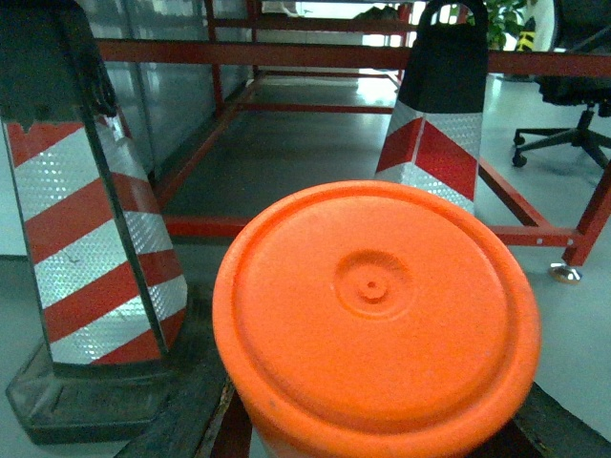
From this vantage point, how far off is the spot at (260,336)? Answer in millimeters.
61 mm
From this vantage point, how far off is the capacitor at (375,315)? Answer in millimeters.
63 mm
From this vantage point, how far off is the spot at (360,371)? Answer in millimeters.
60 mm
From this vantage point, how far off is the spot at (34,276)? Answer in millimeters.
573 mm
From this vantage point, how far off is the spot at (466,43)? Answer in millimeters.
533 mm
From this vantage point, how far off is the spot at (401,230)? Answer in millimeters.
66 mm
